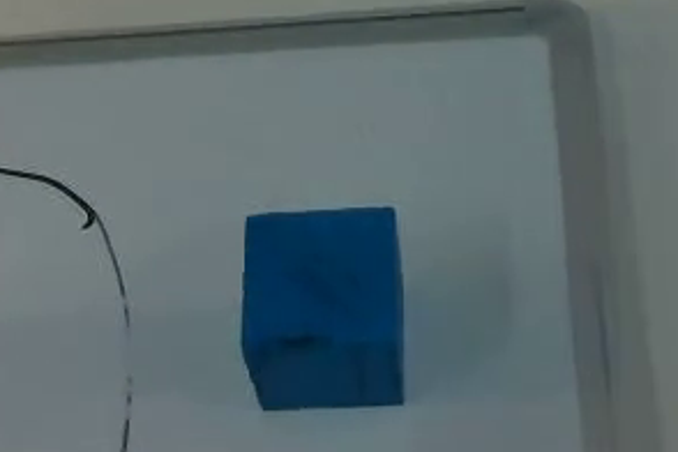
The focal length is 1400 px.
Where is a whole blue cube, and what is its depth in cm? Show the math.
Position in the image: (324, 291)
Edges: (322, 211), (322, 407)
Apparent span = 407 - 211 = 196 px
True span ≈ 6.6 cm
Distance = focal length · true span / apparent span = 1400 · 6.6 / 196 = 47.1 cm
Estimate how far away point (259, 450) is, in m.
0.464
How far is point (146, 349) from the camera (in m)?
0.487
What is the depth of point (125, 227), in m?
0.512
